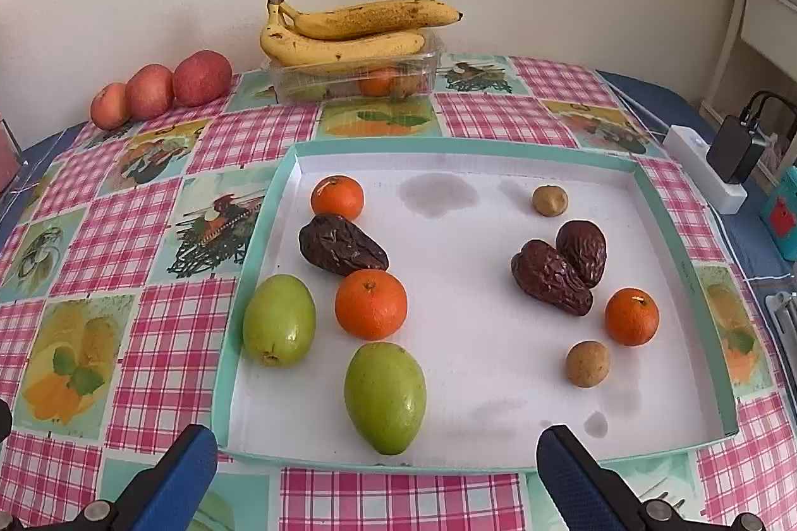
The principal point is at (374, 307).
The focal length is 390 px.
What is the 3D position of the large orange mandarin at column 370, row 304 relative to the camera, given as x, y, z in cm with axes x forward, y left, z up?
19.0, 0.2, 0.7
